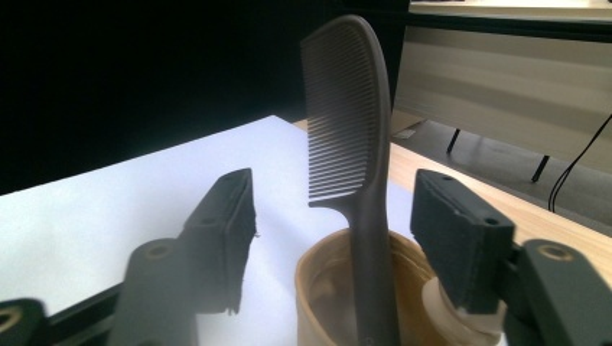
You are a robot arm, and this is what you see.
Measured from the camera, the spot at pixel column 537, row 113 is 113.5 cm away.
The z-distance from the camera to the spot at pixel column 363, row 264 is 13.6 cm.
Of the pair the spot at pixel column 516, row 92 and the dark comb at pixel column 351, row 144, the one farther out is the spot at pixel column 516, row 92.
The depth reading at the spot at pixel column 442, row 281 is 8.5 cm.
